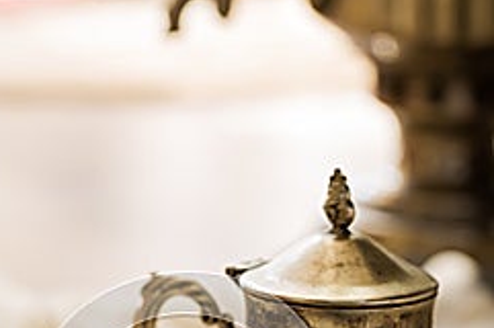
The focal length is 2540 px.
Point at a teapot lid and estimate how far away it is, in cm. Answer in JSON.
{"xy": [339, 267], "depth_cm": 86.7}
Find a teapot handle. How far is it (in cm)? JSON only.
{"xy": [208, 316], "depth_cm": 91.0}
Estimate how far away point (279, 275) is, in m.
0.874
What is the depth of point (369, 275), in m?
0.867
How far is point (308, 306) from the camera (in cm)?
86.2
